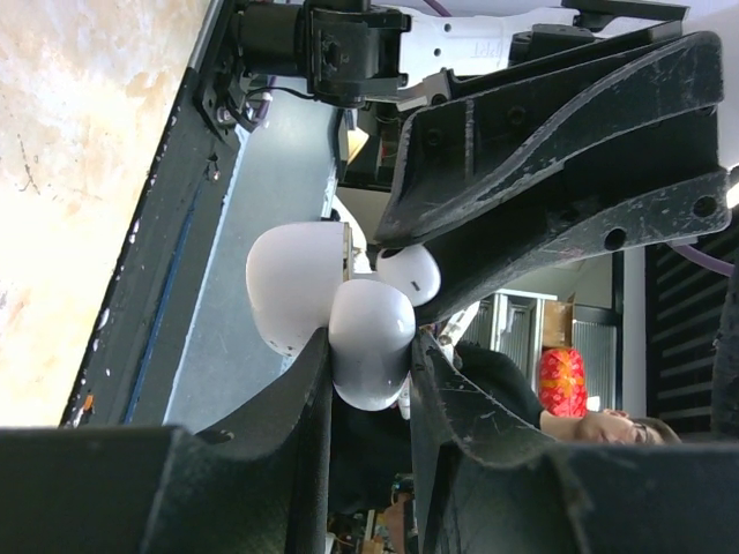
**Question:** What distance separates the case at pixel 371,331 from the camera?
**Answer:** 12.3 cm

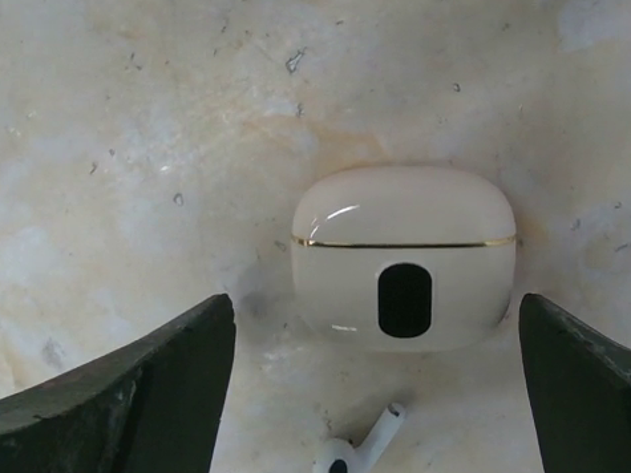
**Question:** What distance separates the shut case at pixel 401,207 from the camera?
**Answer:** 13.0 cm

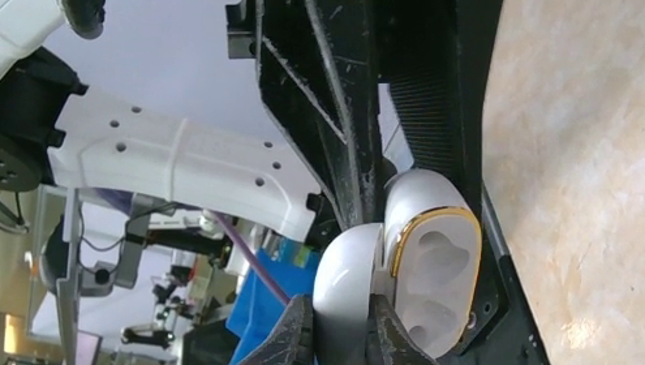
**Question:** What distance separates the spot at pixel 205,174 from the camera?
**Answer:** 42.7 cm

